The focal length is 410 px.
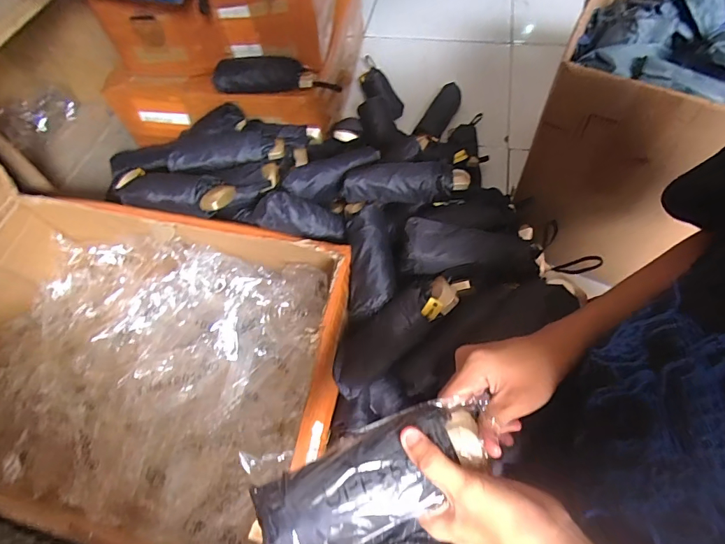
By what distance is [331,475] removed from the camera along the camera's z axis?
0.284 metres

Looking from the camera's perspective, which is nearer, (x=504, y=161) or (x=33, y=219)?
(x=33, y=219)

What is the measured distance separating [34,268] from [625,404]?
0.817m

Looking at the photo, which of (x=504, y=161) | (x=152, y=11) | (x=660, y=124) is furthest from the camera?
(x=504, y=161)

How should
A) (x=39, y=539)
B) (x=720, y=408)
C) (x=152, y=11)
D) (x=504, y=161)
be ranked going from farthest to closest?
1. (x=504, y=161)
2. (x=152, y=11)
3. (x=39, y=539)
4. (x=720, y=408)

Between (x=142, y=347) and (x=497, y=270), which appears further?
(x=142, y=347)

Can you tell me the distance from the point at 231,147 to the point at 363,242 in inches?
11.19

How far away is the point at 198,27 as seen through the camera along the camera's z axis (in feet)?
2.134

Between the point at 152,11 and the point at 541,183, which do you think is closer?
the point at 541,183

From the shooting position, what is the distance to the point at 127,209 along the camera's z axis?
583mm

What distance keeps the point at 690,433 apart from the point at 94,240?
32.24 inches

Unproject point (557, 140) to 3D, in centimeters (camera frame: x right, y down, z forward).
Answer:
(24.5, -16.5, 50.9)

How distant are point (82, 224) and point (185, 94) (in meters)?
0.285

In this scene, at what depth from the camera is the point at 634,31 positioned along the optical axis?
19.23 inches

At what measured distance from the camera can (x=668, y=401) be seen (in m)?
0.260

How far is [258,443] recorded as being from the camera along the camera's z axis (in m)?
0.576

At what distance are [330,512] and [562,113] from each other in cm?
48.6

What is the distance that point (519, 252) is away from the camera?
486mm

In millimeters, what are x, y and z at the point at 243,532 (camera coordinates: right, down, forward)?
(-148, 324, 504)

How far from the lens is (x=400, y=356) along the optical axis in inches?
18.43

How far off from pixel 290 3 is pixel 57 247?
1.800 ft

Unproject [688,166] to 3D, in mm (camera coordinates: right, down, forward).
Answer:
(368, -120, 458)

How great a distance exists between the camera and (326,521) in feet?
0.905
